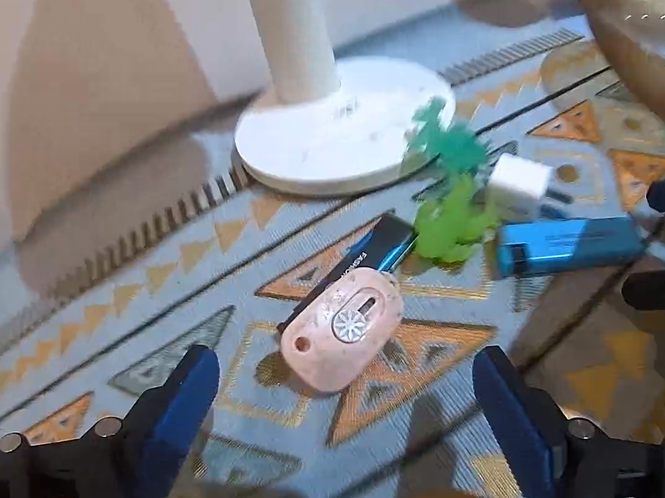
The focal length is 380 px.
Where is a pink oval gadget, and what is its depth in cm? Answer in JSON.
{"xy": [345, 327], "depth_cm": 15.0}
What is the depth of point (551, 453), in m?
0.062
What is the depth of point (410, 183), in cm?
21.7
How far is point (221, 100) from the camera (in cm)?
30.5
